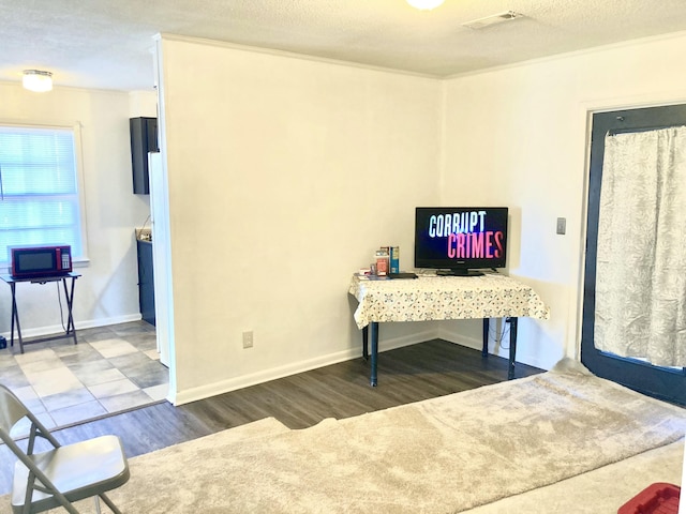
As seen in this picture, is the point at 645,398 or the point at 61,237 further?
the point at 61,237

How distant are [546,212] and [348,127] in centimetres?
162

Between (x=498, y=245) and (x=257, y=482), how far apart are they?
265 cm

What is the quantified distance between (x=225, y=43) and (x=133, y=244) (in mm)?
2924

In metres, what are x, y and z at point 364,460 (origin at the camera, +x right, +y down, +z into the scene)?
(0.11, 1.04, 2.80)

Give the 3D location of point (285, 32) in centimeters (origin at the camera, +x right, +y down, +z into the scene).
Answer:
(-35, -135, 332)

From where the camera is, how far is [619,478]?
2635mm

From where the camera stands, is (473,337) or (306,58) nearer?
(306,58)

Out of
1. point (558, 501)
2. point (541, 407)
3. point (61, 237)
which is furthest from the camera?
point (61, 237)

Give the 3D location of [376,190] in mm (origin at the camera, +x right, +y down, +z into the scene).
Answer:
(274, -543, 4465)

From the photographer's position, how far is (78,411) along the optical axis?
3.49m

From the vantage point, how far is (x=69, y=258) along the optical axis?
4926mm

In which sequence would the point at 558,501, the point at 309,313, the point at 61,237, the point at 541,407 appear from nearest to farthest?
the point at 558,501
the point at 541,407
the point at 309,313
the point at 61,237

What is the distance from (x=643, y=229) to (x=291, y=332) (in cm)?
250

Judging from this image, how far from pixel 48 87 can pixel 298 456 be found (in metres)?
3.61

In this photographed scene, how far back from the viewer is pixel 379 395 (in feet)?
12.3

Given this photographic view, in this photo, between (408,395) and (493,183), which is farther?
(493,183)

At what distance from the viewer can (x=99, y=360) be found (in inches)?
178

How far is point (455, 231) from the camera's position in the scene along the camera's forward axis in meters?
4.36

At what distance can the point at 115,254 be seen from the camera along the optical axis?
18.6ft

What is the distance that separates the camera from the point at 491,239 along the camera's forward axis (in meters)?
4.32

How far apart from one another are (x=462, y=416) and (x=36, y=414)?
8.66 ft

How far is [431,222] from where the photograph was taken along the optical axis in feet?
14.4
